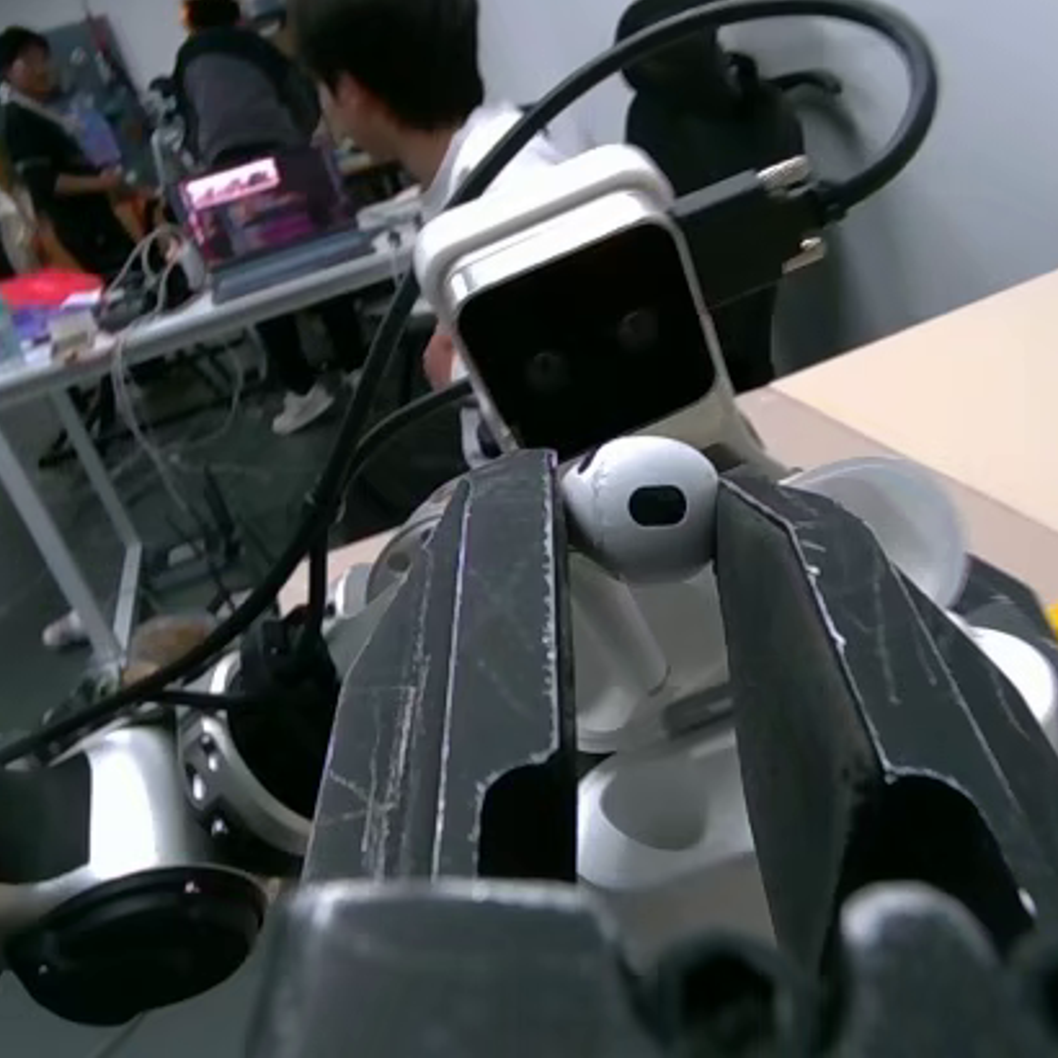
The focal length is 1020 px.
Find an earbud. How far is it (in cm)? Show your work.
Location: (641, 496)
Edges: (639, 437), (639, 581)
Size in the image = 581 - 437 = 144 px
Real size ≈ 1.4 cm
Distance = focal length · real size / size in the image = 1020 · 1.4 / 144 = 9.9 cm
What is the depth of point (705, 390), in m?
0.183
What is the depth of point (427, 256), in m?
0.171
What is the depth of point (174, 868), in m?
0.271
